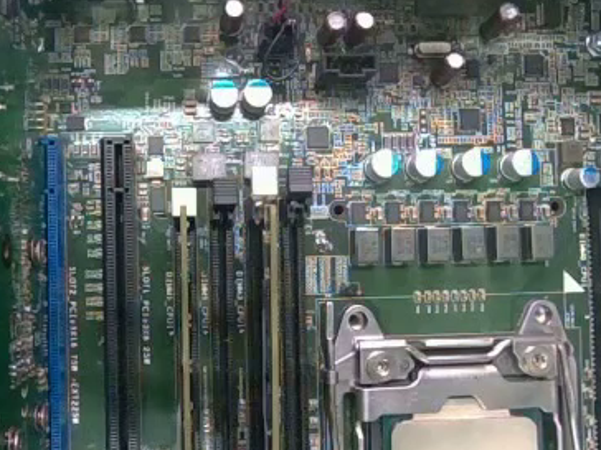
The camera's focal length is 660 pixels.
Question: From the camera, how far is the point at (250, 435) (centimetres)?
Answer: 18.0

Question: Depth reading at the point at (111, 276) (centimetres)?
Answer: 17.5

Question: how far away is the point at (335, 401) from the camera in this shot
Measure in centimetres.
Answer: 18.8

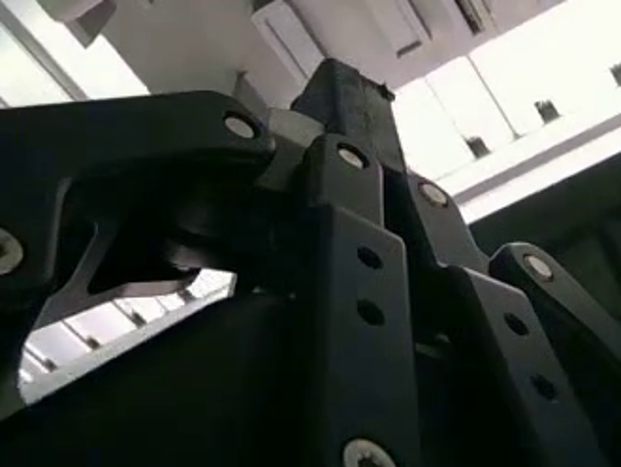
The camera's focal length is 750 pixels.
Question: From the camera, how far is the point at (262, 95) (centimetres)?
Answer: 36.8

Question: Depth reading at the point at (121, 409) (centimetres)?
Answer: 7.1

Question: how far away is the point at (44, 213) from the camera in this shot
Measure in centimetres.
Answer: 8.2

